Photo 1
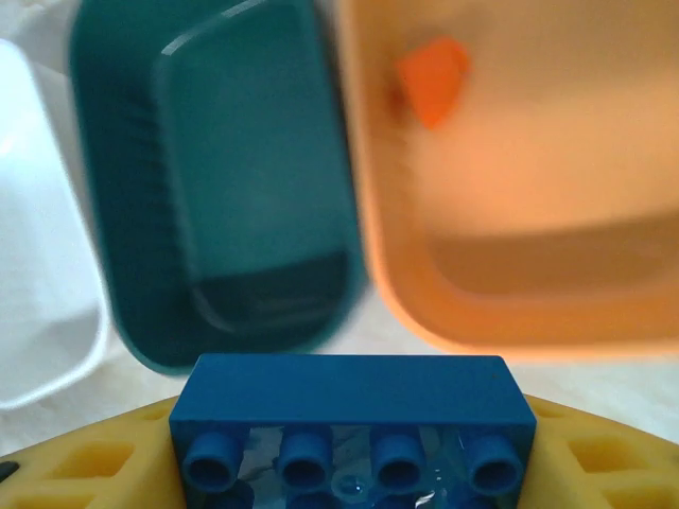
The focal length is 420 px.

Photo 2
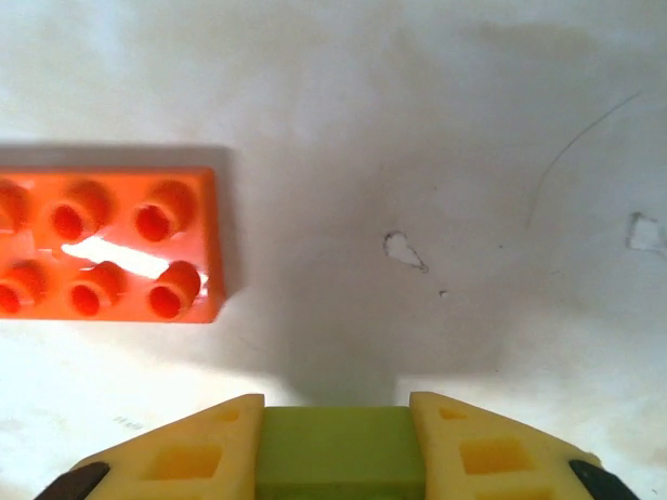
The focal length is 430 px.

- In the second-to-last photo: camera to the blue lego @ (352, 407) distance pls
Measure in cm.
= 7.3
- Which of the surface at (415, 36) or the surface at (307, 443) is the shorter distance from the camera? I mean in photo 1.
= surface at (307, 443)
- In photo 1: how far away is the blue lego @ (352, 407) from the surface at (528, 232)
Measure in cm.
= 18.3
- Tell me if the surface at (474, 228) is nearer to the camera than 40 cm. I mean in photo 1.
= Yes.
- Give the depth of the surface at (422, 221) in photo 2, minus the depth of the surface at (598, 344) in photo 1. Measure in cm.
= -7.1
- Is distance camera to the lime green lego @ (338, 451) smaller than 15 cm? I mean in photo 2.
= Yes.
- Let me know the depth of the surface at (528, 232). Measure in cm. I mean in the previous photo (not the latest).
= 22.2
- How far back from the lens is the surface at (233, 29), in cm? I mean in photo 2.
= 7.8
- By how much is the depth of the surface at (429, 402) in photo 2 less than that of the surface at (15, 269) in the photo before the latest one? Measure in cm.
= 27.8
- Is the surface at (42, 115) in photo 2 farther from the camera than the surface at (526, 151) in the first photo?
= No.
